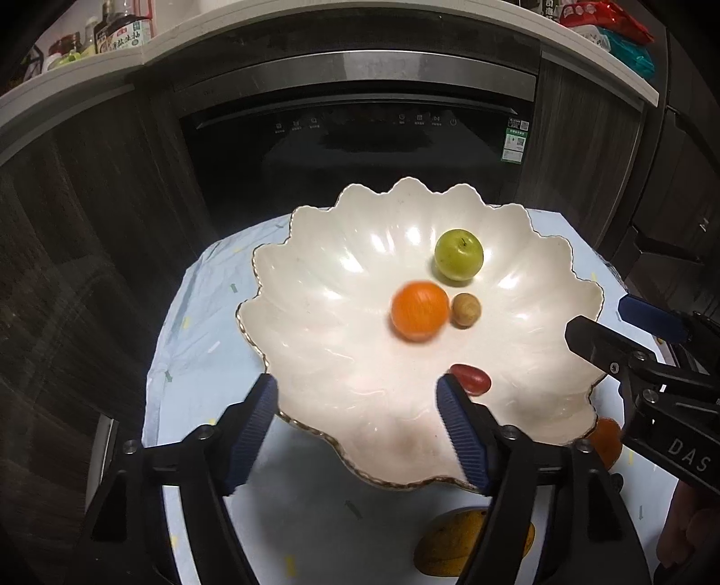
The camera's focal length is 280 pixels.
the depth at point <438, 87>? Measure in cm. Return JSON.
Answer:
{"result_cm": 30.0}
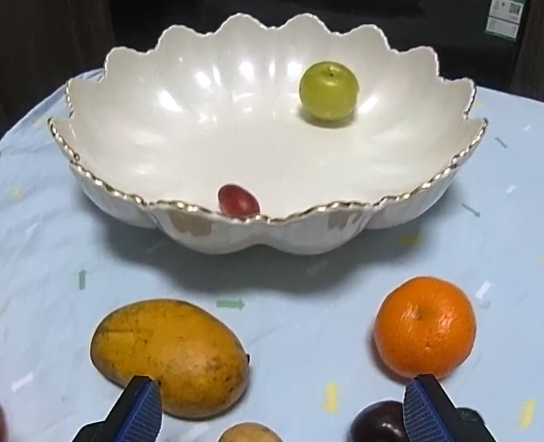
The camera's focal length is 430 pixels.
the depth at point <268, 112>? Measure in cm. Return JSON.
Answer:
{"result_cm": 35.3}
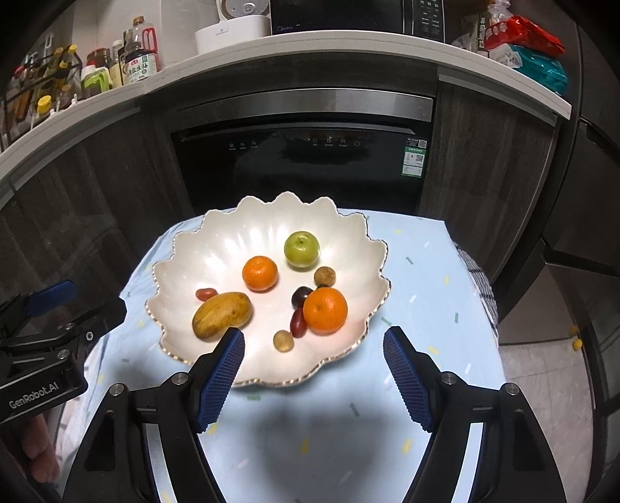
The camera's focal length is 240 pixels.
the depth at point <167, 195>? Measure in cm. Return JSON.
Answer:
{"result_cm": 54.5}
